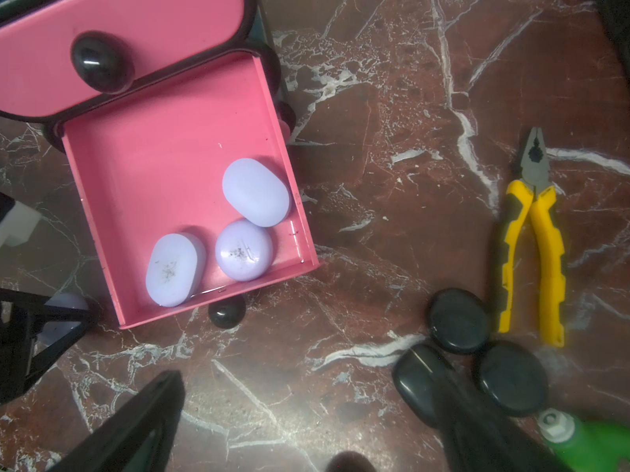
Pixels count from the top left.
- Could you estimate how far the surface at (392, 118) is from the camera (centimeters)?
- 28.8 cm.
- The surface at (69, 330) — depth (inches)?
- 10.0 in.
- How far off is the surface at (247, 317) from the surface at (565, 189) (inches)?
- 12.4 in.
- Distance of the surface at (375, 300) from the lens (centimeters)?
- 24.9 cm.
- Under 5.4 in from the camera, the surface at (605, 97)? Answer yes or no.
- No.
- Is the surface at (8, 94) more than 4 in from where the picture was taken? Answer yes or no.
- Yes.
